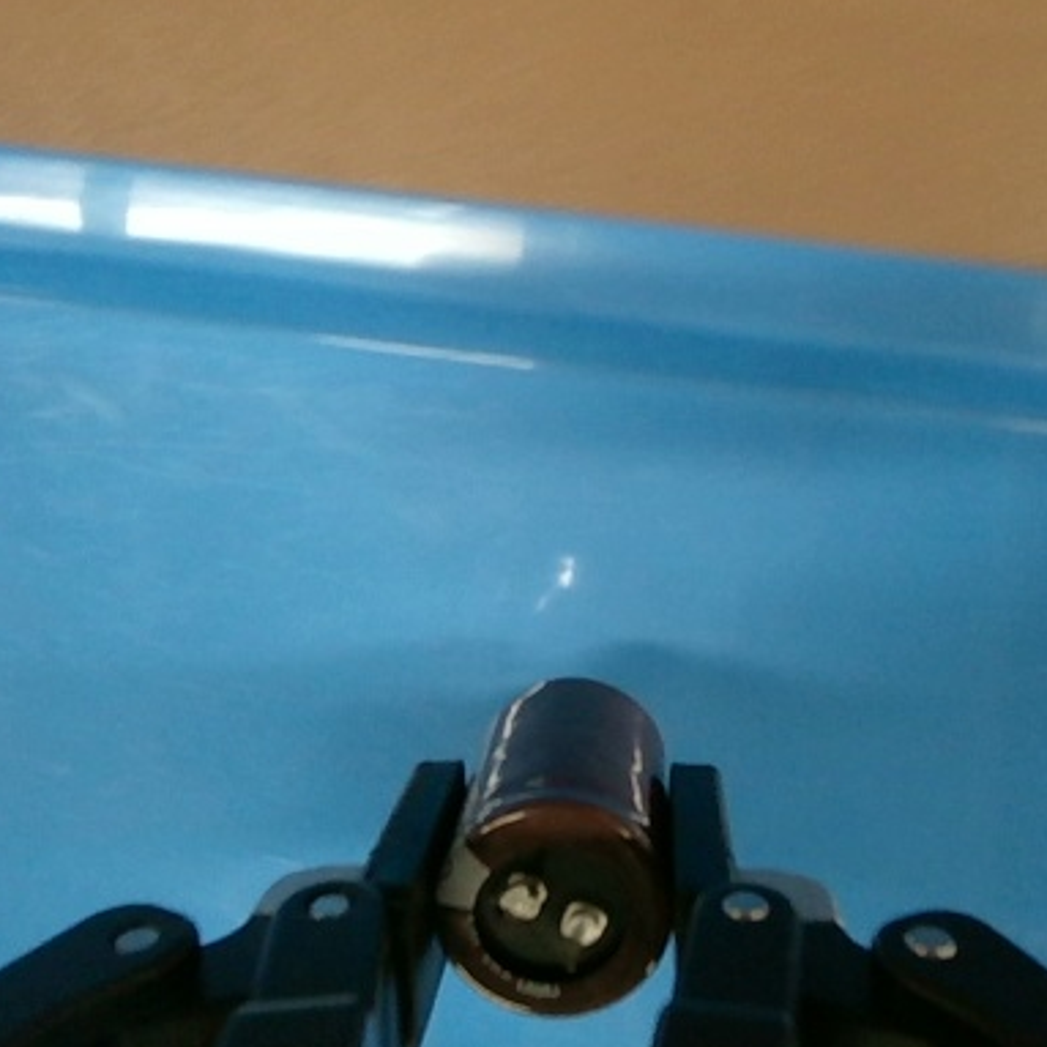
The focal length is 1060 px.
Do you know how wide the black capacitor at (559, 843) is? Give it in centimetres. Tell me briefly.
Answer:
The physical width of the black capacitor at (559, 843) comes out to 2.8 cm.
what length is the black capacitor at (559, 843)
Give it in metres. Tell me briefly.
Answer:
Measured along its longest side, the black capacitor at (559, 843) is about 0.049 m.
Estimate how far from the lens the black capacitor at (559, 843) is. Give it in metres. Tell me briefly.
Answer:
From the viewpoint of this photo, the black capacitor at (559, 843) is 0.133 m away.
